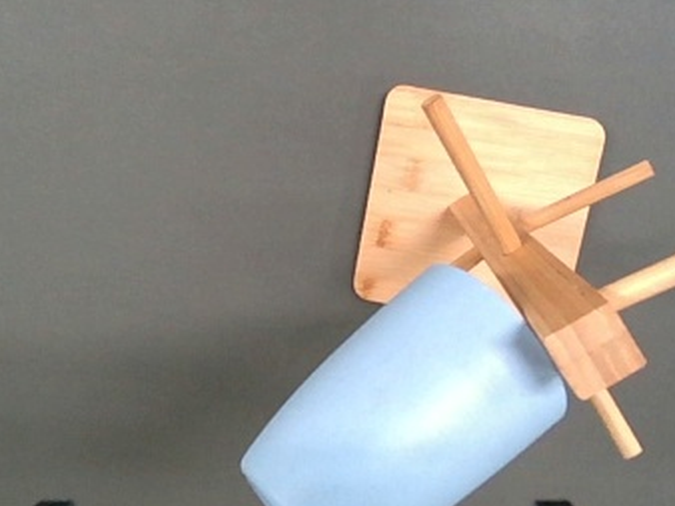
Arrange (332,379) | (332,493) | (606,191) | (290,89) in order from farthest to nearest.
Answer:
(290,89)
(606,191)
(332,379)
(332,493)

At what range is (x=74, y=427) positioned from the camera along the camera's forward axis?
62.5 centimetres

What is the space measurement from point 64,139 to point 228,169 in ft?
0.415

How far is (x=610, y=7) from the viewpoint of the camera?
21.67 inches

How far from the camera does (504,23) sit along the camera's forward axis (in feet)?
1.823

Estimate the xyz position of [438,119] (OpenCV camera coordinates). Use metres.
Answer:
(0.043, -0.058, 0.333)

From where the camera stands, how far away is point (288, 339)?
1.981ft

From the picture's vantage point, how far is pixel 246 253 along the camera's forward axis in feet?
1.947

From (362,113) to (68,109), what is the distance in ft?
0.724

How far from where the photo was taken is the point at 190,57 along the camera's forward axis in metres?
0.570

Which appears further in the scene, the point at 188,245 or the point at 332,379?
the point at 188,245

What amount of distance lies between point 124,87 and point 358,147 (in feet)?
0.590

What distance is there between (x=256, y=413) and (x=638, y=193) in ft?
1.108

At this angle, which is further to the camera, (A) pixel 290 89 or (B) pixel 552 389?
(A) pixel 290 89

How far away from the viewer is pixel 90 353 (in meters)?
0.613

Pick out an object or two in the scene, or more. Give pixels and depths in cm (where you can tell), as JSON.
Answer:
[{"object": "cup", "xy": [408, 415], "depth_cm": 26.3}, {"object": "rack", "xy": [496, 181]}]

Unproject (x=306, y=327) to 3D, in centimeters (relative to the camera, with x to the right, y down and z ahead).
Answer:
(-2.4, 5.7, 60.1)

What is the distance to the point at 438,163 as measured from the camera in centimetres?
56.1
